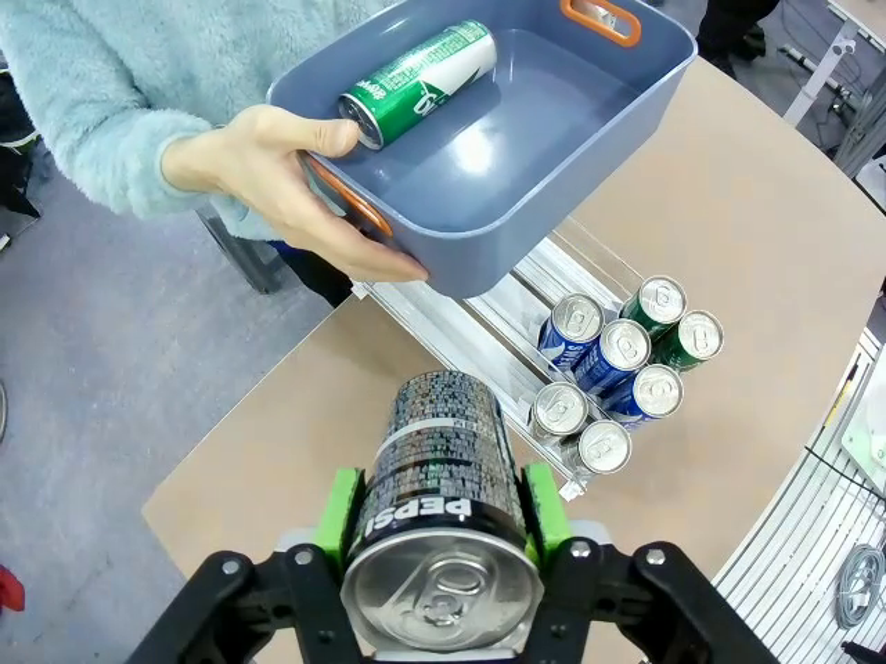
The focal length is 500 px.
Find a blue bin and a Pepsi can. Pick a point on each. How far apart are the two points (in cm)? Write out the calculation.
Blue bin: at (468, 190), depth ≈ 38.5 cm
Pepsi can: at (573, 325), depth ≈ 47.2 cm
Offset across the image ≈ 15.0 cm
Depth offset = 47.2 - 38.5 = 8.7 cm
Distance = √(offset across the image² + depth offset²) = √(15.0² + 8.7²) = 17.3 cm
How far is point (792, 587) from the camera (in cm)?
60.2
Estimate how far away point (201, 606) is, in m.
0.08
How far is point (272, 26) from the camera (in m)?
0.40
